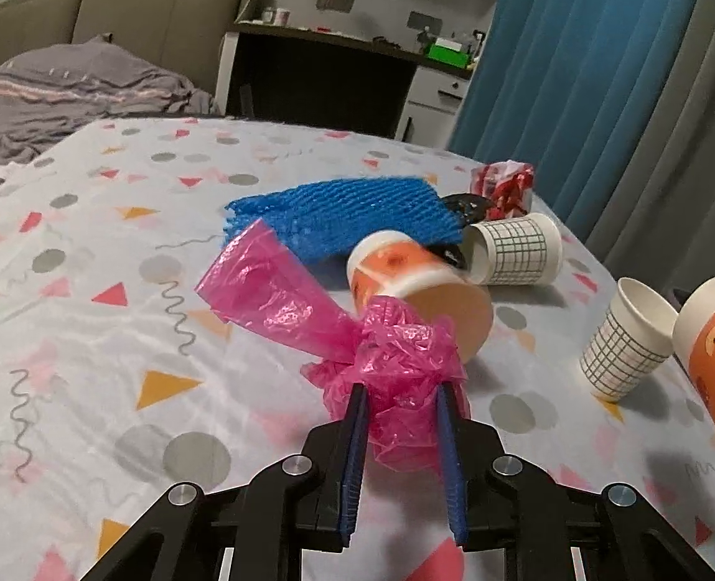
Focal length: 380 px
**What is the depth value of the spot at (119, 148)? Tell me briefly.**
Depth: 38.9 cm.

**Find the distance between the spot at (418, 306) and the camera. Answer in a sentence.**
The camera is 17.6 cm from the spot at (418, 306).

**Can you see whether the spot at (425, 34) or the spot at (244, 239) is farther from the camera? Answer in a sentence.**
The spot at (425, 34) is further.

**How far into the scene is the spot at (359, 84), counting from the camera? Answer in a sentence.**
The depth is 131.9 cm.

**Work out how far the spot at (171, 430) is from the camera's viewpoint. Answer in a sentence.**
The spot at (171, 430) sits about 15.3 cm away.

